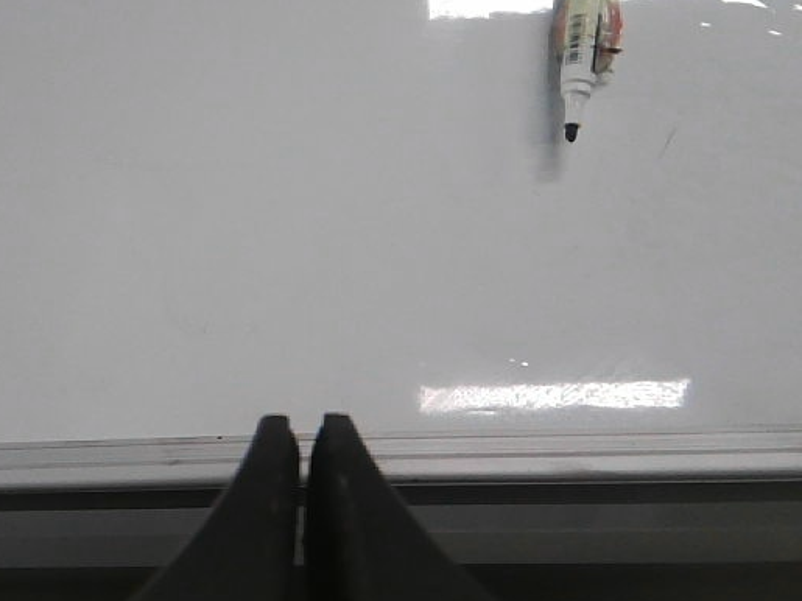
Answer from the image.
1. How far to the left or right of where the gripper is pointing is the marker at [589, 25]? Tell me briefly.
Taken left-right from the claw, the marker at [589, 25] is located 12.8cm to the right.
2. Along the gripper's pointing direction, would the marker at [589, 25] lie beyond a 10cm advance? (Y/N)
Y.
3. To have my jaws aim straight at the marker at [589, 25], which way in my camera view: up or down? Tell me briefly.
Going by the hand-eye camera, the hand must shift toward the marker at [589, 25] up.
